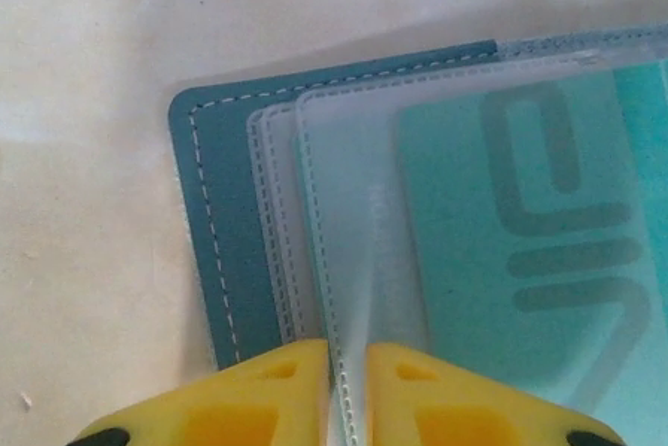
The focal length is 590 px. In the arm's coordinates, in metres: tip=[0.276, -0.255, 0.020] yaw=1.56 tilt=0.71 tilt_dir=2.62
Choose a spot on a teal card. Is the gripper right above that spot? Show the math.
Teal card: pixel (544, 227)
Spot straight below the gripper: (347, 371)
Error right in the picture: about 0.030 m
Error up in the picture: about 0.023 m
Picture right, in the arm's axes = (cos(yaw), sin(yaw)) = (cos(1.56), sin(1.56)) = (0.011, 1.000)
Picture up, in the arm's axes = (-sin(yaw), cos(yaw)) = (-1.000, 0.011)
Move = error right * picture right + error up * picture up = 0.030 * (0.011, 1.000) + 0.023 * (-1.000, 0.011) = (-0.023, 0.030) m
Goal = tip + move = (0.276, -0.255) + (-0.023, 0.030) = (0.253, -0.225) m
Length of the move = sqrt((-0.023)^2 + 0.030^2) = 0.038 m
Lined up (within 0.02 m)? 0.038 >= 0.02, so no
